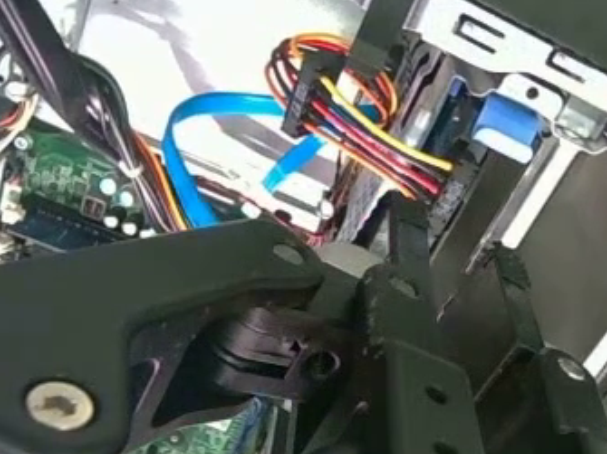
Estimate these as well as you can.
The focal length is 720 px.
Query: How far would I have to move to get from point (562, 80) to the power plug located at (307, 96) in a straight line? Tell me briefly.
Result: It's about 6.8 centimeters.
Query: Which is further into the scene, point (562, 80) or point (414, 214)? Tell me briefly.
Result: Point (562, 80), it's more distant.
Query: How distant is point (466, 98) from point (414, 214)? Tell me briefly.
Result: Roughly 6.5 centimeters.
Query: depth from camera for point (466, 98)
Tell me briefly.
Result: About 19.8 centimeters from the camera.
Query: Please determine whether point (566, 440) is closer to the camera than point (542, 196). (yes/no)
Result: Yes
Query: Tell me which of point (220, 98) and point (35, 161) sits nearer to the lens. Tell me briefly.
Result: Point (220, 98) sits closer.
